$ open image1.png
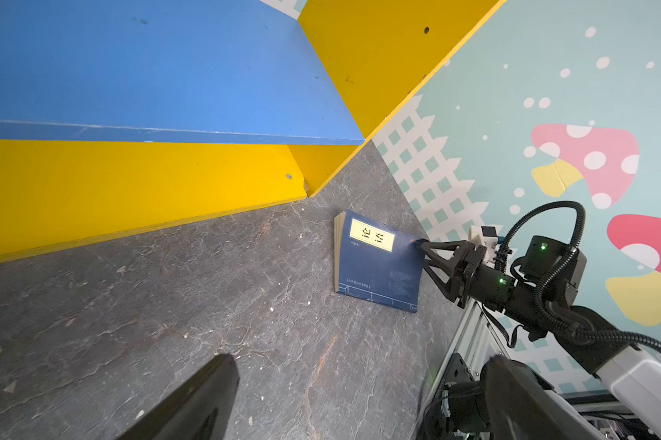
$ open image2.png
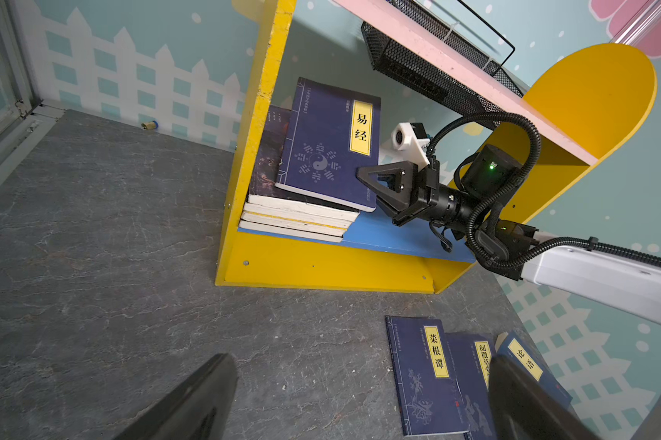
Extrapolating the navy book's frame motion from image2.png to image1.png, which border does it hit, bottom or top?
Bottom
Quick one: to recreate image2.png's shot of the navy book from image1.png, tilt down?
Yes
